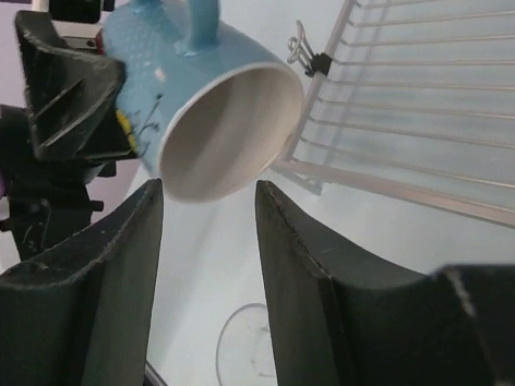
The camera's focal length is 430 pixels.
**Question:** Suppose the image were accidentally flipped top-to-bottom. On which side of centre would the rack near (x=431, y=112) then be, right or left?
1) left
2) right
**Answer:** 2) right

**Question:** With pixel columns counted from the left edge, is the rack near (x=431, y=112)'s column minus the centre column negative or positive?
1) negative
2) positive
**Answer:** 2) positive

